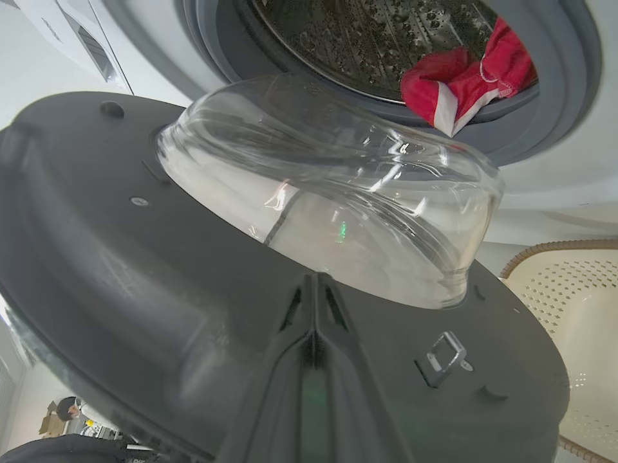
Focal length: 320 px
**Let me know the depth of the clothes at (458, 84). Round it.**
Around 14 in.

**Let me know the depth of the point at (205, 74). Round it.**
Around 14 in.

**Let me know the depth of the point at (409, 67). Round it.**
Around 17 in.

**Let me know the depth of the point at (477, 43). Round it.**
Around 15 in.

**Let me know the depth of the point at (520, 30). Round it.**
Around 7 in.

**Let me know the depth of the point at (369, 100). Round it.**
Around 17 in.

